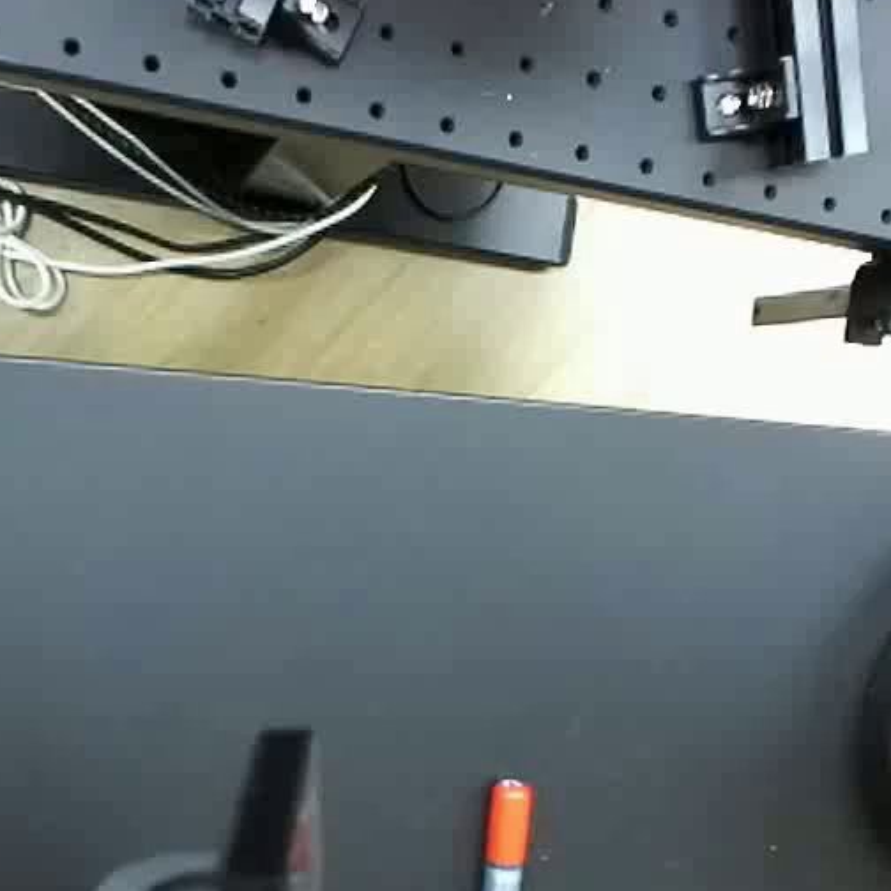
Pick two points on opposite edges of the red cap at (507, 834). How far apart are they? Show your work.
Physical size: about 4.1 cm
Endpoints: (504, 867), (513, 781)
Size in pixels = sqrt((513 - 504)^2 + (867 - 781)^2) = 86 px
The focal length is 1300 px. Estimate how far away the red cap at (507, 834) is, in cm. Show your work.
Depth = focal length * physical size / size in pixels = 1300 * 4.1 / 86 = 62.0 cm
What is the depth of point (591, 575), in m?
0.599
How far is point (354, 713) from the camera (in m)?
0.585
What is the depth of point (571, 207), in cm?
135.9
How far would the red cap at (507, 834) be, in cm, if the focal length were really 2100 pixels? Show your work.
Depth = focal length * physical size / size in pixels = 2100 * 4.1 / 86 = 100.1 cm
